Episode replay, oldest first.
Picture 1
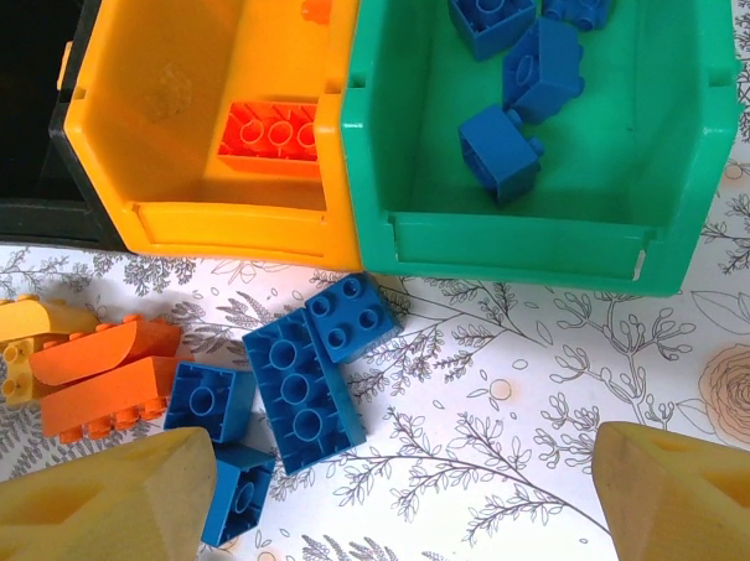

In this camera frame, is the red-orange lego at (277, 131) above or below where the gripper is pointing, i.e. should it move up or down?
up
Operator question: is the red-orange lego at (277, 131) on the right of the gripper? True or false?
false
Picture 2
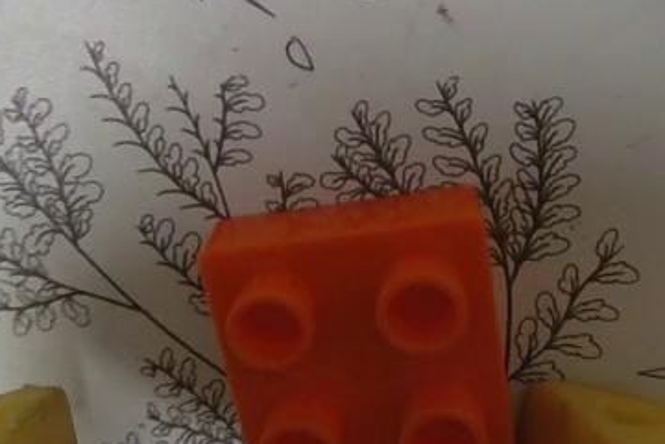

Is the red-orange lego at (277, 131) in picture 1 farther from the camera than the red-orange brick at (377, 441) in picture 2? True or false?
true
